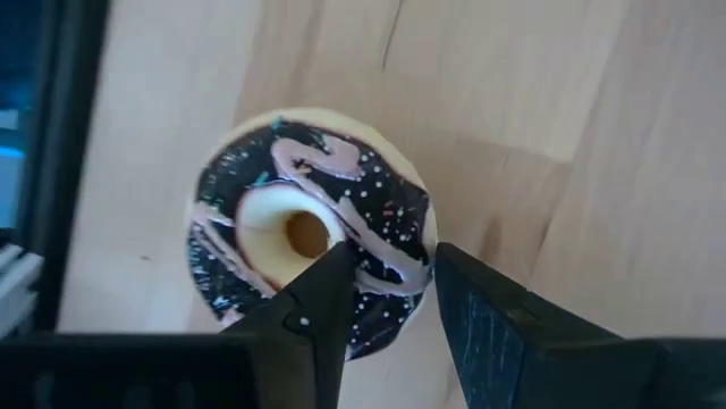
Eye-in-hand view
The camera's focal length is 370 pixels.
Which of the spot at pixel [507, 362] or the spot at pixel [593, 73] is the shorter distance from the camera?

The spot at pixel [507, 362]

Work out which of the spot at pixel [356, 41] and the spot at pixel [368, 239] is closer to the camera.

The spot at pixel [368, 239]

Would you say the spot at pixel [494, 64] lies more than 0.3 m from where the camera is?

No

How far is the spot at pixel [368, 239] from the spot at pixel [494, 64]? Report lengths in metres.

About 0.072 m

